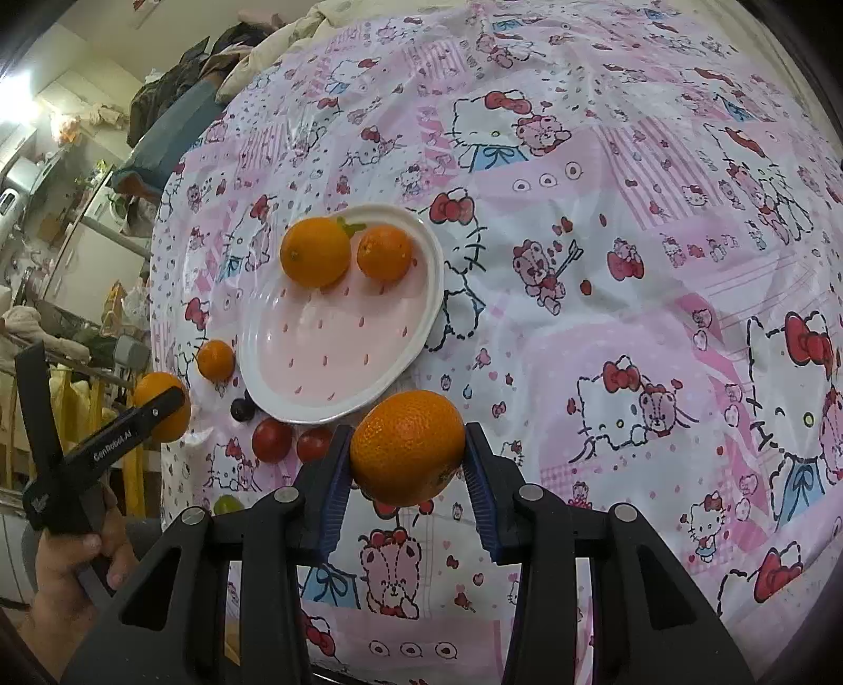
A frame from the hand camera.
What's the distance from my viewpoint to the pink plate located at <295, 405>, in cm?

23.5cm

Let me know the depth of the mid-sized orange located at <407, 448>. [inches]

3.8in

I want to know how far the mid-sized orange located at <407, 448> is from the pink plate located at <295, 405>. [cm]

16.4cm

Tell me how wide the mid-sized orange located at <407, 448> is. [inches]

1.6in

